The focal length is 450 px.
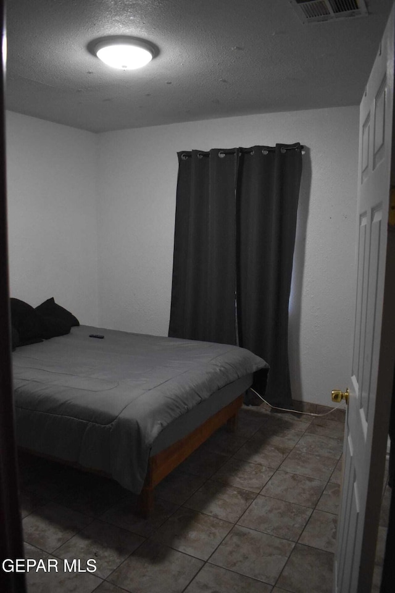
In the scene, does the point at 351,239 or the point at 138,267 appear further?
the point at 138,267

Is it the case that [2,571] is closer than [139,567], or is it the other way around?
[2,571]

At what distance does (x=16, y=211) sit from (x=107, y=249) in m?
1.13

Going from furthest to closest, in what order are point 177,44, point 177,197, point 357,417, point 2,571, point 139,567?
point 177,197, point 177,44, point 139,567, point 357,417, point 2,571

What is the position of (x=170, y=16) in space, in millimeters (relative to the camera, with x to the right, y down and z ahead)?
(-129, -1343, 2172)

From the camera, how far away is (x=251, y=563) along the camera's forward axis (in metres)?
2.17

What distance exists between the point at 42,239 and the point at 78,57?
2.10 metres

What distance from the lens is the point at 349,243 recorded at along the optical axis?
3.82 m

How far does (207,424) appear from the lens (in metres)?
3.09

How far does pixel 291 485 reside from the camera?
113 inches

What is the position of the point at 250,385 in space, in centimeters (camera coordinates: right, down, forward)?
(44, 73, 371)

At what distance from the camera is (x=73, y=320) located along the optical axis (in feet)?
14.5

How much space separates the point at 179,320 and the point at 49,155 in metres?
2.07

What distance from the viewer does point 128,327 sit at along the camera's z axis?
16.4ft

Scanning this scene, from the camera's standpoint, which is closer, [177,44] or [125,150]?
[177,44]

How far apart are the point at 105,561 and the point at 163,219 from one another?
10.6 feet

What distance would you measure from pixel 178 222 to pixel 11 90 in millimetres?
1804

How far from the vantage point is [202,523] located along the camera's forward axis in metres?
2.48

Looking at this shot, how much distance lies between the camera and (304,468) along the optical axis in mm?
3098

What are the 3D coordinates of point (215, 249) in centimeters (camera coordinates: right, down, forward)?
(17, -44, 423)

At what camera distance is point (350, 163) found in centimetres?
375

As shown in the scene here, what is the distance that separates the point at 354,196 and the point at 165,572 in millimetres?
3042

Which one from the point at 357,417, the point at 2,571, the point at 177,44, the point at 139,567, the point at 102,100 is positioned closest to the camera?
the point at 2,571
